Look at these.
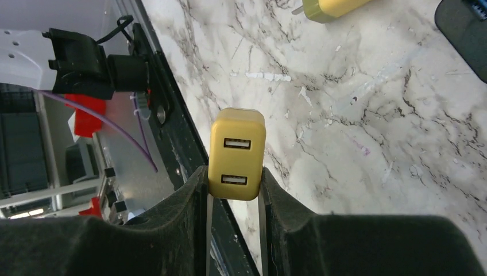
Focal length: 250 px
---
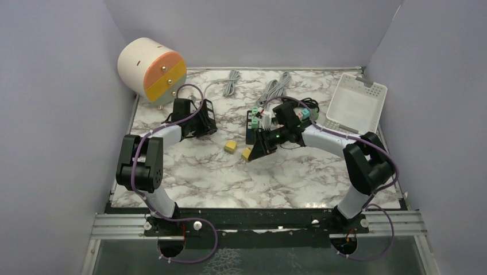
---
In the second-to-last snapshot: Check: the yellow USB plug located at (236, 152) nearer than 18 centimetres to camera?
Yes.
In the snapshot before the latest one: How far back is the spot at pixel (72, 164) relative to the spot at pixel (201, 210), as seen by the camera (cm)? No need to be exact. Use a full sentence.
The depth of the spot at pixel (72, 164) minus the depth of the spot at pixel (201, 210) comes out to 180 centimetres.
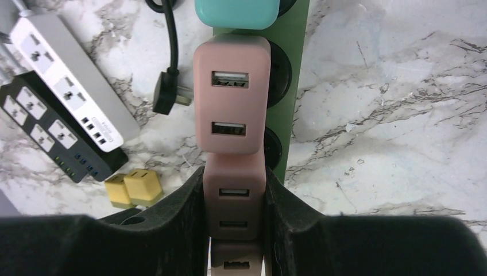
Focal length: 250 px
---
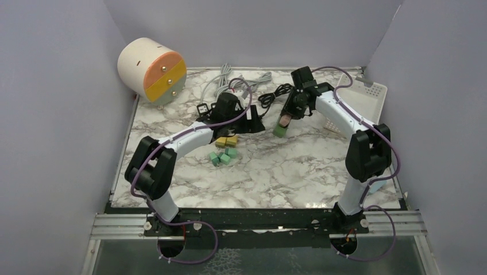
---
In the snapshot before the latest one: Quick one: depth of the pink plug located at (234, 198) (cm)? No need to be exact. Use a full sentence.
The pink plug located at (234, 198) has a depth from the camera of 11 centimetres.
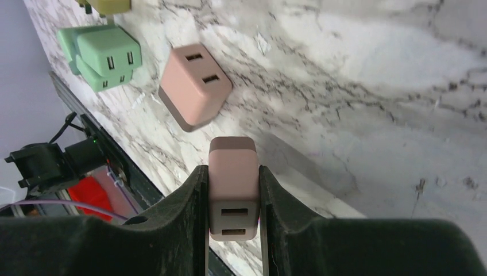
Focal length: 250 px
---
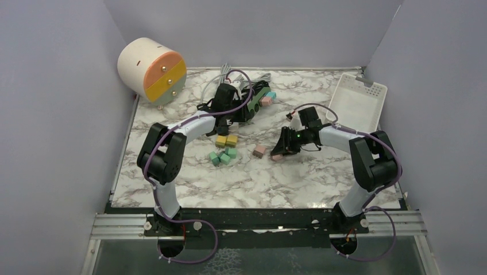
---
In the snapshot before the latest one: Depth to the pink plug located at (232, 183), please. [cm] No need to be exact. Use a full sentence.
From the look of it, the pink plug located at (232, 183) is 12 centimetres from the camera.
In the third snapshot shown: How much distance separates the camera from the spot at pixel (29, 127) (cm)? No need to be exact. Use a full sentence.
Measured from the camera, the spot at pixel (29, 127) is 34 centimetres away.
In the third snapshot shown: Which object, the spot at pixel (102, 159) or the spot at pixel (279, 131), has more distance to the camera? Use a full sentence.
Between the spot at pixel (102, 159) and the spot at pixel (279, 131), the more distant from the lens is the spot at pixel (102, 159).
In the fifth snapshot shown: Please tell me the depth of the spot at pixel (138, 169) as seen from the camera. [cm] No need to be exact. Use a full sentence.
Seen from the camera, the spot at pixel (138, 169) lies at a depth of 42 centimetres.
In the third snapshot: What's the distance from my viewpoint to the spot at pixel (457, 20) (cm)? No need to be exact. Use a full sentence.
The camera is separated from the spot at pixel (457, 20) by 17 centimetres.
